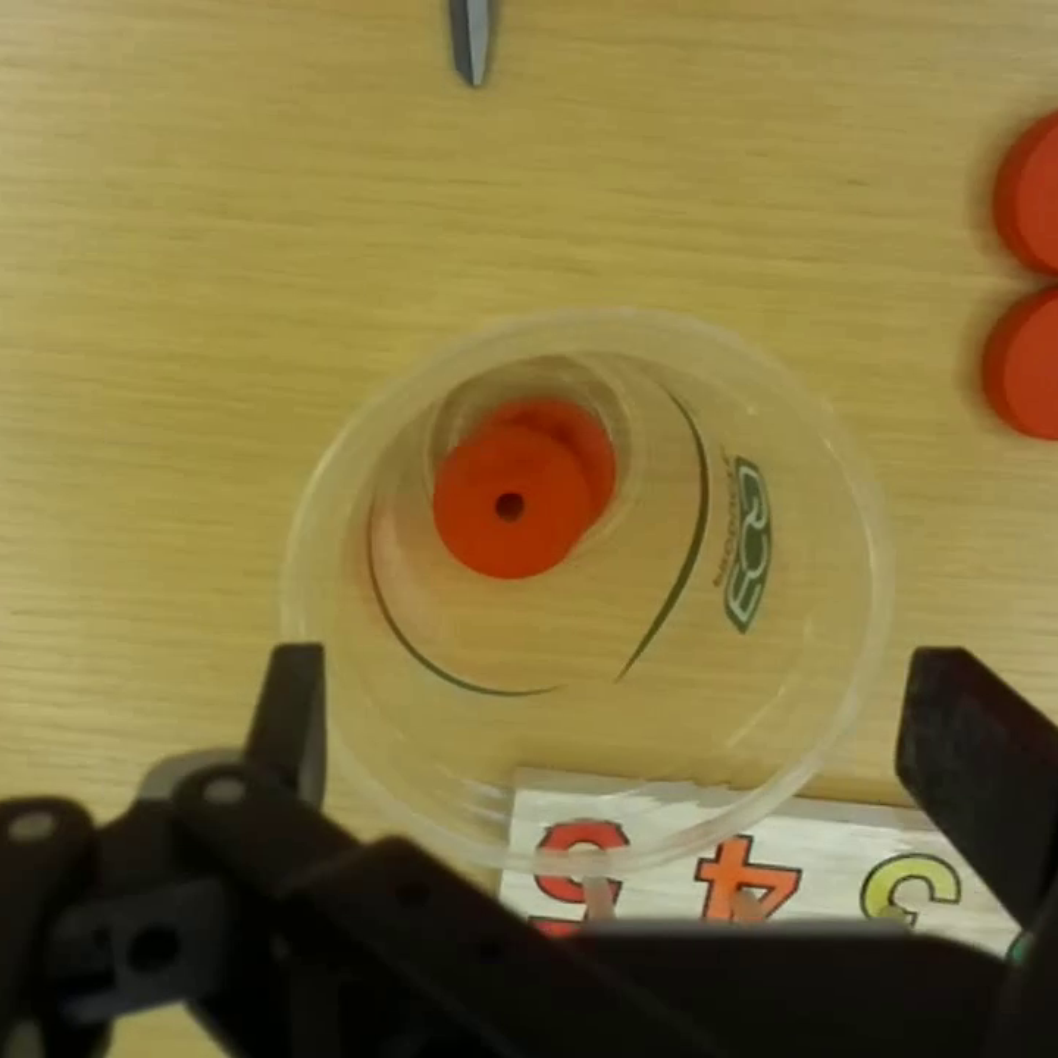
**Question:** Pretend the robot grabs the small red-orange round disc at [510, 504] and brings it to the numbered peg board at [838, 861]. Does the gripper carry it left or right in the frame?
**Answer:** right

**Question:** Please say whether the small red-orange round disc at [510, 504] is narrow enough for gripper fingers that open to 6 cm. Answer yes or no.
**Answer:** Yes

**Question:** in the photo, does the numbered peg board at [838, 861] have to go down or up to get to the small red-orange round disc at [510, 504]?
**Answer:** up

